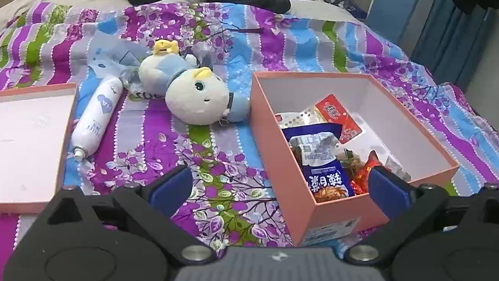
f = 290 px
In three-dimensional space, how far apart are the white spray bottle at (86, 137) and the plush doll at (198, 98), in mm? 234 mm.
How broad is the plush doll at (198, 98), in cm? 11.8 cm.
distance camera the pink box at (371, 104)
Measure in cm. 69.6 cm.
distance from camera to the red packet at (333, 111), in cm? 55.3 cm.
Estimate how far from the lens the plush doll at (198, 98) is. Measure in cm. 53.5 cm.
